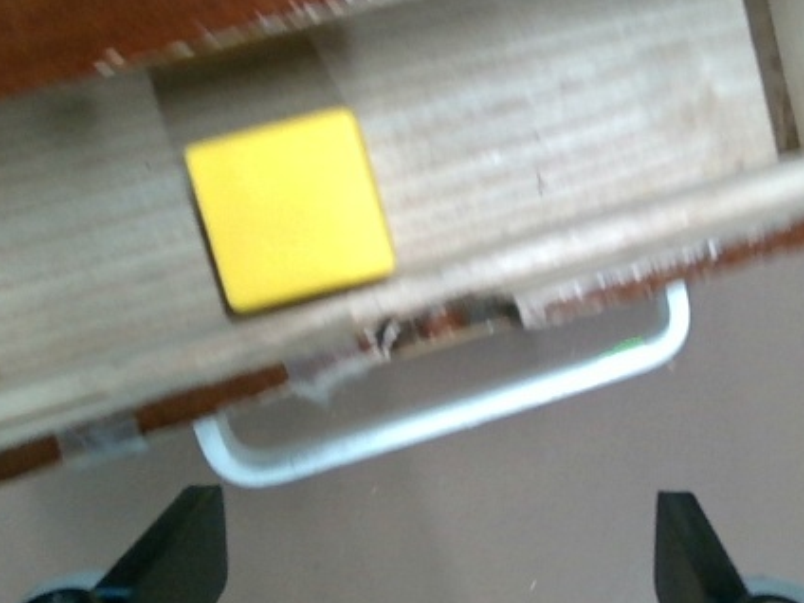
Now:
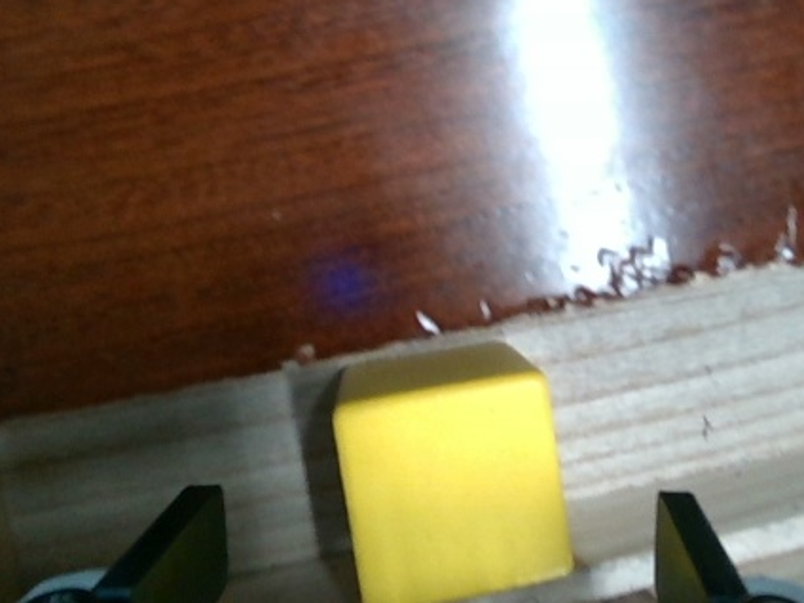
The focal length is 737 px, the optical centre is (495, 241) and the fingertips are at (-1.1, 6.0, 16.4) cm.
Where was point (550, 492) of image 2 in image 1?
[368, 206]
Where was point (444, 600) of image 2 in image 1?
[292, 293]
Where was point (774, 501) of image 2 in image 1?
[584, 224]
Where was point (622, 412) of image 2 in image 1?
[465, 177]
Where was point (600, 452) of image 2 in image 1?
[449, 211]
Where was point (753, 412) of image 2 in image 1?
[582, 172]
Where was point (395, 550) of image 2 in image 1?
[247, 254]
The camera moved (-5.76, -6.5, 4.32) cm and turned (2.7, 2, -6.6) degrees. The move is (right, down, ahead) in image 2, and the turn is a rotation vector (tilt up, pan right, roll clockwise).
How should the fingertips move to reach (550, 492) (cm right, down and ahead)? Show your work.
Match in image 1: (368, 206)
Lens distortion: small
Corrected for the turn = (368, 206) rotated by (-2.7, -2, 6.6) degrees = (345, 225)
Parallax in y = 225 - 492 = -267 px
Pixels from centre = 225 - 241 = -16 px
Depth = (focal length * move down - pixels from centre * move ahead) / parallax = (737 * (-6.5) - (-16) * 4.32) / (-267) = (-4790.5 - (-69.12)) / (-267) = -4721.38 / (-267) = 17.7 cm
Right of the camera = (x - centre x) * depth / focal length = (550 - 495) * 17.7 / 737 = 1.3 cm
Down from the camera = (y - centre y) * depth / focal length = (492 - 241) * 17.7 / 737 = 6.0 cm
From the fingertips = (right, down, depth) - fingertips = (1.3, 6.0, 17.7) - (-1.1, 6.0, 16.4) = (2.4, 0.0, 1.3) cm
Is that point where the fingertips would close? maybe
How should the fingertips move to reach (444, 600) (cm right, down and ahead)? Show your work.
Match in image 1: (292, 293)
Lens distortion: small
Corrected for the turn = (292, 293) rotated by (-2.7, -2, 6.6) degrees = (257, 303)
Parallax in y = 303 - 600 = -297 px
Pixels from centre = 303 - 241 = 62 px
Depth = (focal length * move down - pixels from centre * move ahead) / parallax = (737 * (-6.5) - 62 * 4.32) / (-297) = (-4790.5 - 267.84) / (-297) = -5058.34 / (-297) = 17.0 cm
Right of the camera = (x - centre x) * depth / focal length = (444 - 495) * 17.0 / 737 = -1.2 cm
Down from the camera = (y - centre y) * depth / focal length = (600 - 241) * 17.0 / 737 = 8.3 cm
From the fingertips = (right, down, depth) - fingertips = (-1.2, 8.3, 17.0) - (-1.1, 6.0, 16.4) = (-0.1, 2.3, 0.6) cm
Is that point where the fingertips would close? no
